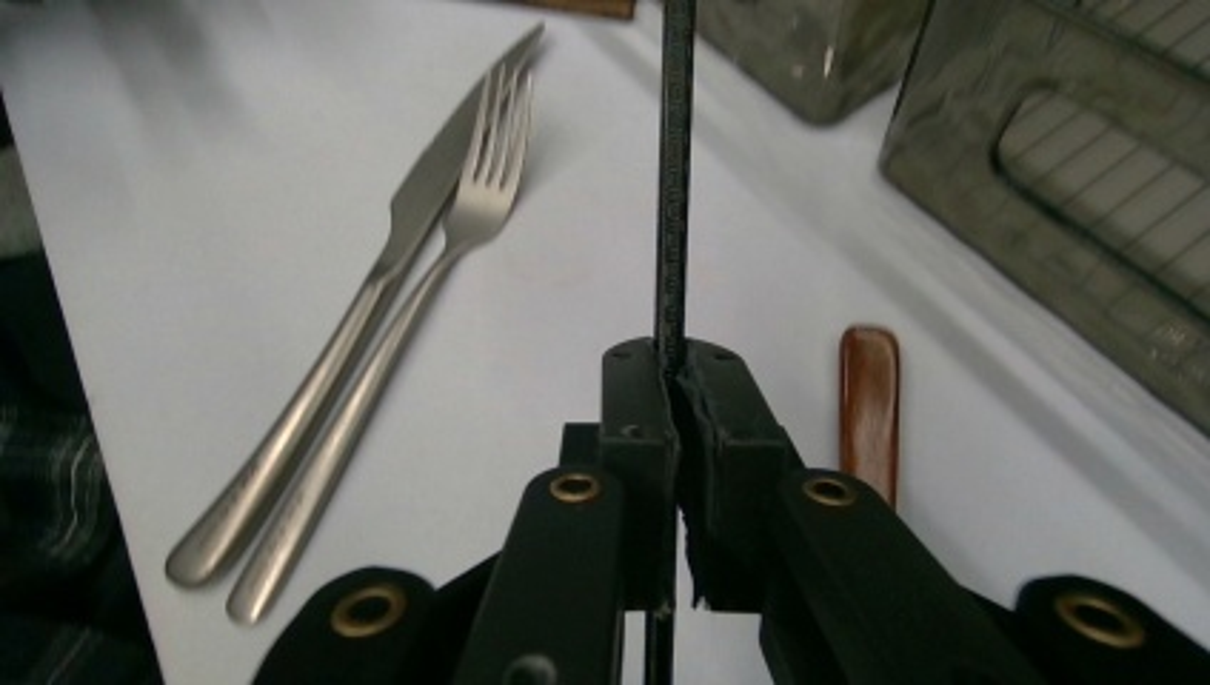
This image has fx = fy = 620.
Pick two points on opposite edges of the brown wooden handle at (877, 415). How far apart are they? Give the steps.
True size ≈ 1.4 cm
Endpoints: (840, 415), (897, 415)
Size in pixels = 897 − 840 = 57 px
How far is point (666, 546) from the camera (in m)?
0.075
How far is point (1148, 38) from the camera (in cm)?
11.7
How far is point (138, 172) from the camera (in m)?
0.266
